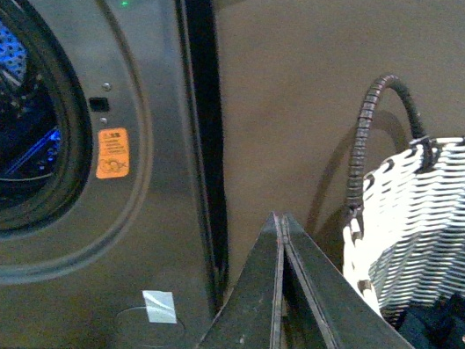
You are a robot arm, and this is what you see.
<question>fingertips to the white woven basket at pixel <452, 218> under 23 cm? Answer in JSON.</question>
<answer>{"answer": false}</answer>
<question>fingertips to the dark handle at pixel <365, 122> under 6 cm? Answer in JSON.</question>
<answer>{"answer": false}</answer>
